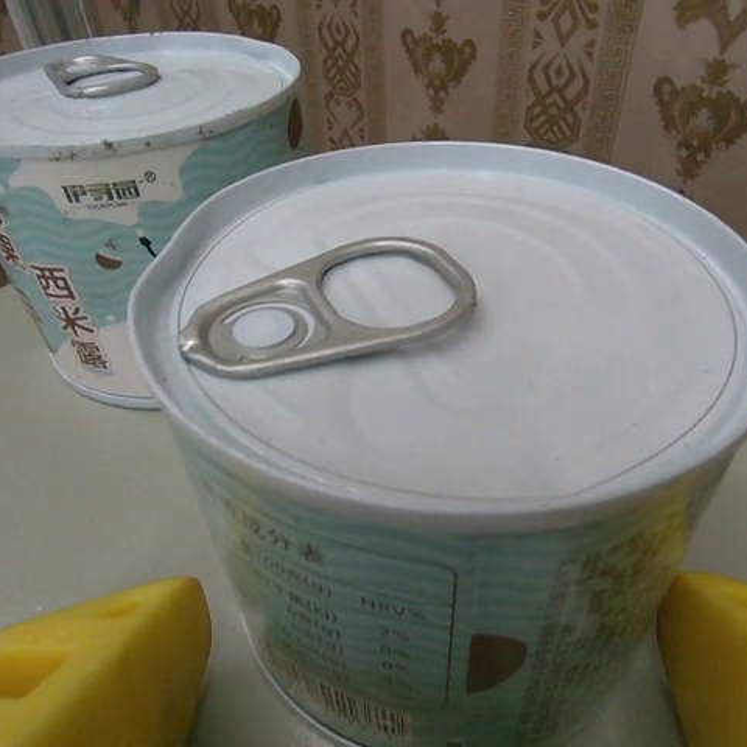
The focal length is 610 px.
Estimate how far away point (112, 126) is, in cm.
11.2
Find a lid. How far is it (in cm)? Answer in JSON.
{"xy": [620, 349], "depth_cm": 6.8}
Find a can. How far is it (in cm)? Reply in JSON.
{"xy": [81, 148], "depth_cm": 10.1}
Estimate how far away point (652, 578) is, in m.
0.065
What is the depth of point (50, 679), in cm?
6.2
